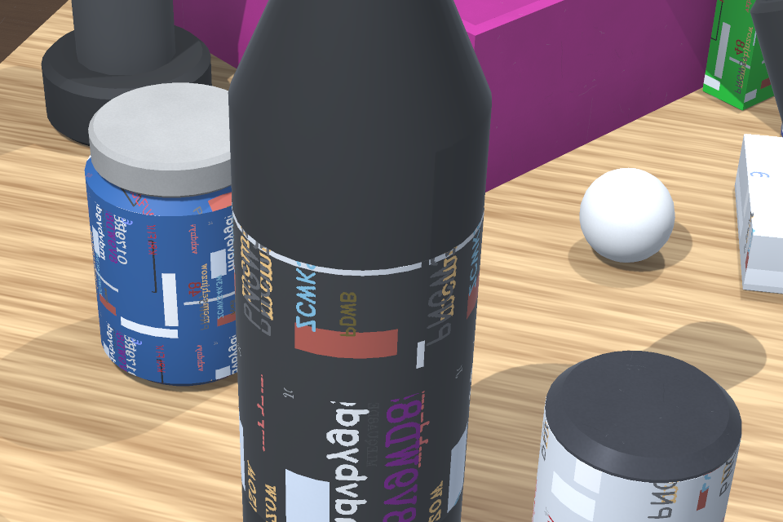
1. Could you figure out which of the point at (215,155) and the ball at (627,214) is farther away?
the ball at (627,214)
2. The point at (44,69) closer than 40 cm to the lens? (Y/N)
N
3. Any idea how far the ball at (627,214) is from the point at (44,69)? Round it.
roughly 30 cm
4. What's the camera depth reading for the jar at (164,232)? Round it.
roughly 58 cm
5. Could you estimate how far the point at (123,510) is from the camera? Round it.
roughly 57 cm
